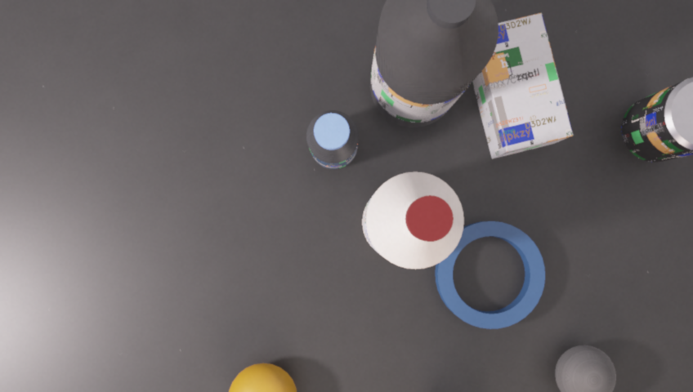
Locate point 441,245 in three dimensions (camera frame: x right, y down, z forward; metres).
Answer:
(0.071, 0.037, 0.619)

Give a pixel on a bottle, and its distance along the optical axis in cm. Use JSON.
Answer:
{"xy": [418, 219], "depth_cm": 53.3}

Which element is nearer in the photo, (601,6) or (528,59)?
(528,59)

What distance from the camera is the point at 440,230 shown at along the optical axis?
1.748 feet

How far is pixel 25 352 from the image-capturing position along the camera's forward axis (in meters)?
0.829

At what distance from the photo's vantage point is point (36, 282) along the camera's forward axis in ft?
2.729

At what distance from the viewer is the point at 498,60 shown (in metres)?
0.762

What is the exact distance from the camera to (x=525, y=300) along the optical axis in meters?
0.807

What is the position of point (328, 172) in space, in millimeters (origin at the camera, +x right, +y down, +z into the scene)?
(-18, -24, 836)

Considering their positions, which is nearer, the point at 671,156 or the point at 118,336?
the point at 671,156

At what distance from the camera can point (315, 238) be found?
0.833 meters

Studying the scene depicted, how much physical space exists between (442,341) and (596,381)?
151 mm

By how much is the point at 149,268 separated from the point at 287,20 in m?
0.286

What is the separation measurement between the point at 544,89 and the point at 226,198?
1.076 ft

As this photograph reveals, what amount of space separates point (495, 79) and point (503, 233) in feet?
0.502

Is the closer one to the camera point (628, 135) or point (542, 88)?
point (542, 88)

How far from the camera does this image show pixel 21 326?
0.830 meters

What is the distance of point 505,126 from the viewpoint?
0.759m
